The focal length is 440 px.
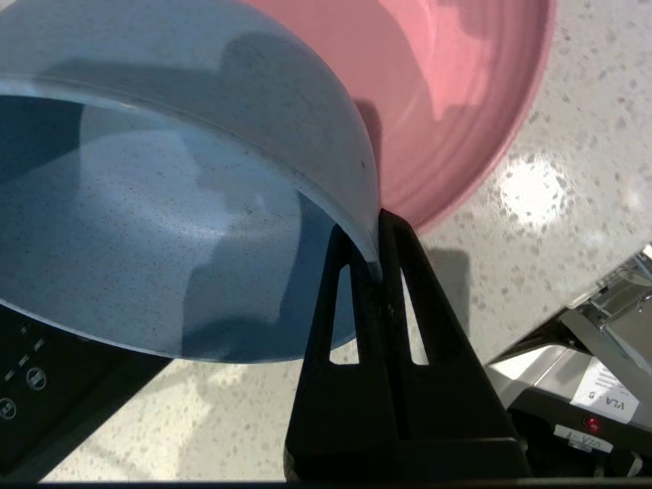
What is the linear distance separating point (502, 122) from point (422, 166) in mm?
38

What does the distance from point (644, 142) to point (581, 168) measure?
0.081 feet

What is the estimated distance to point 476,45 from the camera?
180 millimetres

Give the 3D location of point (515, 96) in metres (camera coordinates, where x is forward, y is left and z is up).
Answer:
(0.164, -0.070, 0.055)

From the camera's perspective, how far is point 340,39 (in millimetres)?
198

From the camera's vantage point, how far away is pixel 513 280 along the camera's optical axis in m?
0.197

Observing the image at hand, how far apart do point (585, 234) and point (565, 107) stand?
0.054m

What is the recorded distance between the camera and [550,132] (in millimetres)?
182

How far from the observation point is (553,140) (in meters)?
0.182

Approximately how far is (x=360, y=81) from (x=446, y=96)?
0.039 metres

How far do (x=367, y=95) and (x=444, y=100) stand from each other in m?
0.034

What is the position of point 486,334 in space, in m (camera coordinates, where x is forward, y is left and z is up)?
(0.204, -0.075, -0.042)

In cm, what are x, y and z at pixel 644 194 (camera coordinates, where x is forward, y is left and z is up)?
(17.9, -13.1, 2.1)

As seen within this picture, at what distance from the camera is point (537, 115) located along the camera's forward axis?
18.2 centimetres

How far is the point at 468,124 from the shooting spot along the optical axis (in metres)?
0.183

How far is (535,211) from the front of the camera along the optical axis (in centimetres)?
18.9

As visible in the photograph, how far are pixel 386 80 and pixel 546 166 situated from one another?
7.8 cm

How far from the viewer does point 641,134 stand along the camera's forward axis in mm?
175
